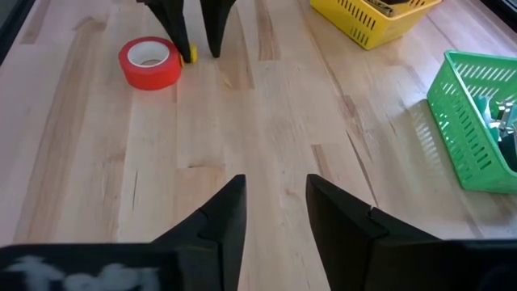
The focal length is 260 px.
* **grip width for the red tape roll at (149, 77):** 6.0 centimetres
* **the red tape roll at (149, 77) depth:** 27.3 centimetres
